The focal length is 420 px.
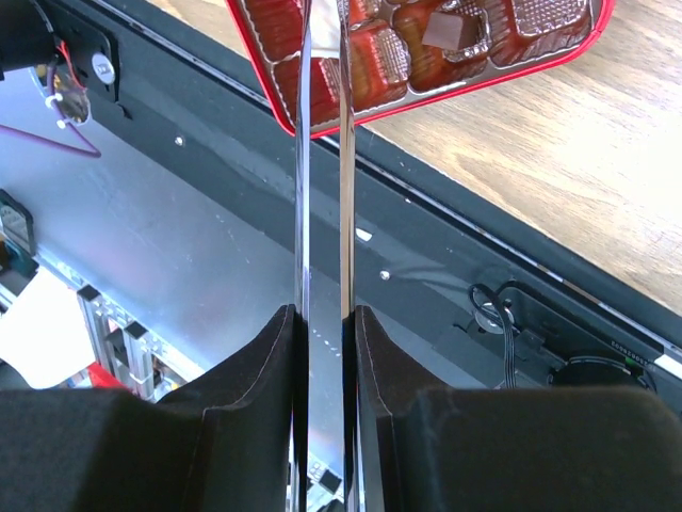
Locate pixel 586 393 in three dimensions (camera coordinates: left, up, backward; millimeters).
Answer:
(-19, -11, -33)

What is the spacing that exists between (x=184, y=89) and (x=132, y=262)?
1.109 feet

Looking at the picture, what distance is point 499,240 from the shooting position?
307 mm

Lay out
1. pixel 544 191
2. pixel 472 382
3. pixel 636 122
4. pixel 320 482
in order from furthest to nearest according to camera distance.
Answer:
pixel 320 482, pixel 472 382, pixel 544 191, pixel 636 122

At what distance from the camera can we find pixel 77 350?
1.658m

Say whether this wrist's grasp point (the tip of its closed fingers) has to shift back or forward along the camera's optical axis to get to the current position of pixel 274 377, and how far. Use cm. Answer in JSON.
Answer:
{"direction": "back", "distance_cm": 5.4}

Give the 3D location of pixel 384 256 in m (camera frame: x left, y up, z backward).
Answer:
(-0.035, 0.002, -0.362)

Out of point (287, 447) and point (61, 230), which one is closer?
point (287, 447)

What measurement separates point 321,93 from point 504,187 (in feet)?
0.451

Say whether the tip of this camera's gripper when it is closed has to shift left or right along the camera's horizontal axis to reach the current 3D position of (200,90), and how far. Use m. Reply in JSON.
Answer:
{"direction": "left", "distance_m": 0.120}

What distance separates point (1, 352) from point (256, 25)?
75.03 inches

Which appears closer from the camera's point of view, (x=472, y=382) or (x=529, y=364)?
(x=529, y=364)

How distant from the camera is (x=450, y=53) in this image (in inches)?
9.11

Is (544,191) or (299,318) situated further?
(544,191)

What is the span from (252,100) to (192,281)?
0.954 ft

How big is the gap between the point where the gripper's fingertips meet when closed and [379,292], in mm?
241

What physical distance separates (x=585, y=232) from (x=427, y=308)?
0.472 ft

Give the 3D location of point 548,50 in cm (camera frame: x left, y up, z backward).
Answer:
(-9.1, 9.3, -18.5)

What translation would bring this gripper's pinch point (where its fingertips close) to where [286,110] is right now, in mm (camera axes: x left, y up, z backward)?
(31, 114, -118)

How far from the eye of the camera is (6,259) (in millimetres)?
2240

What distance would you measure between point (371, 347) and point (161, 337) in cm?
70.7

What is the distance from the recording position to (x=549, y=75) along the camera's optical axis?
229 millimetres

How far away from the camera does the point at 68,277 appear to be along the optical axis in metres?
0.793

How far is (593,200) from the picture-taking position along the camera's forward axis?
9.95 inches

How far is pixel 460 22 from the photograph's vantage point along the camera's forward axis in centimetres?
20.6

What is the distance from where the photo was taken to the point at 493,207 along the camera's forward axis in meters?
0.293

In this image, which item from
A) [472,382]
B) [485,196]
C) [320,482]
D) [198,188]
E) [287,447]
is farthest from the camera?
[320,482]
